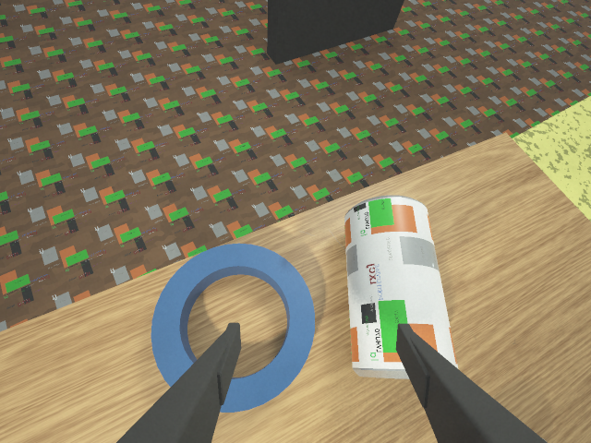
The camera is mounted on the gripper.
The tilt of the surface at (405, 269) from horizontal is 8 deg.
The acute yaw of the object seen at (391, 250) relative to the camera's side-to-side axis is 89 deg.
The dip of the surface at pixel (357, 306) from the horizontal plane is 73 deg.
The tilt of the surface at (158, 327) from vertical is 90 deg.
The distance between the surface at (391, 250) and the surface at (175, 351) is 6.2 inches.
